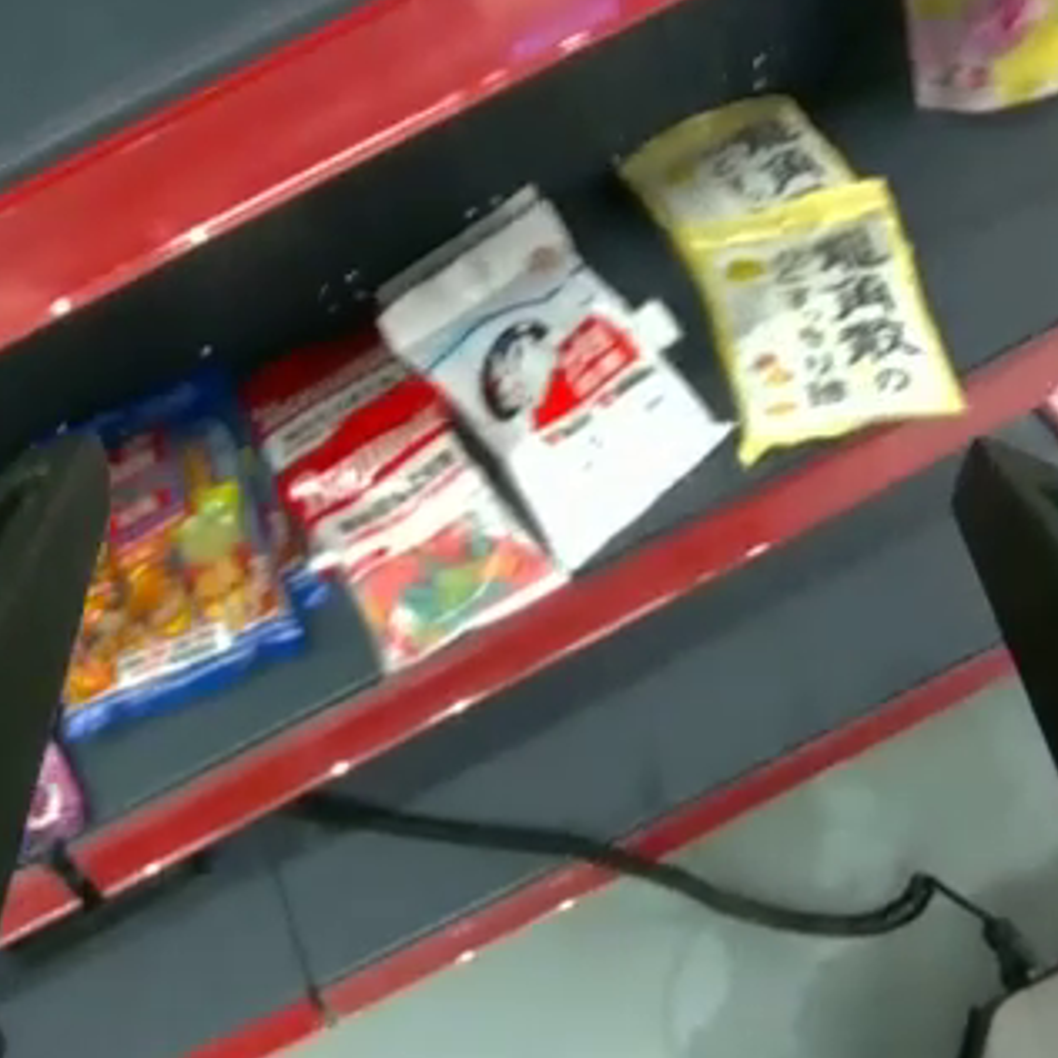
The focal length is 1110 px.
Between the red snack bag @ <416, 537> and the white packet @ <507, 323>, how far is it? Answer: around 156 mm
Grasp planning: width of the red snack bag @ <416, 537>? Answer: around 113 mm
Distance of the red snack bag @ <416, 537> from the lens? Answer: around 693 mm
